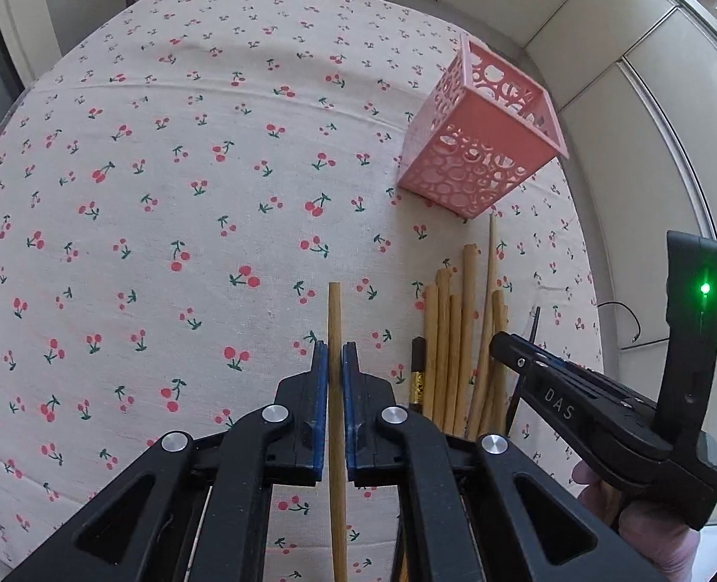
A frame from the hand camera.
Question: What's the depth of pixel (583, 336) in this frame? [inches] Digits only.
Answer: 10.6

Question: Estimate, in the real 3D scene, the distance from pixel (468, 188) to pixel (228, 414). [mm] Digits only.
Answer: 212

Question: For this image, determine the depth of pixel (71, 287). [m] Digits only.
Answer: 0.134

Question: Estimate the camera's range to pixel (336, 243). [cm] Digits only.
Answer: 20.0

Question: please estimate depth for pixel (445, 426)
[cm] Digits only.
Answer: 19.1

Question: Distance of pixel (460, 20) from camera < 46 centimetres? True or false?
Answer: false

